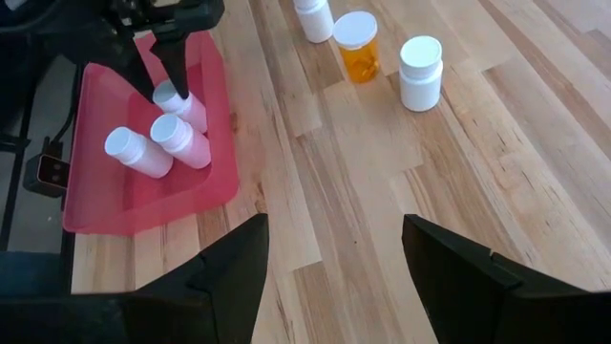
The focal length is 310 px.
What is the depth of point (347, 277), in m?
0.291
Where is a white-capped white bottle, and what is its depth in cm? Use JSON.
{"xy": [421, 71], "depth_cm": 27.5}
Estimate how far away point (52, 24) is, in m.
0.238
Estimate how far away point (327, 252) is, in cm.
30.4
